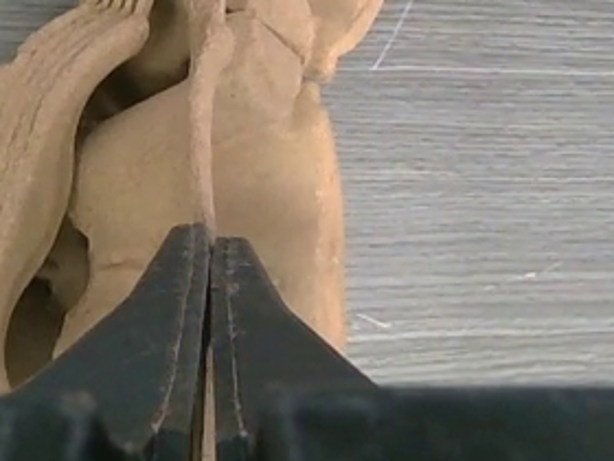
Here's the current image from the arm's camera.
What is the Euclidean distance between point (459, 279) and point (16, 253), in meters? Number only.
0.170
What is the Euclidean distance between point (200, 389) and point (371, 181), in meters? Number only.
0.203
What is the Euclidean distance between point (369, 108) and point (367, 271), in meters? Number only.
0.054
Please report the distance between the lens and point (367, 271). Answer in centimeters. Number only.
29.2
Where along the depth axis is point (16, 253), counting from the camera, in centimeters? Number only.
17.6
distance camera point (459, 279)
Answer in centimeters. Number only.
30.3
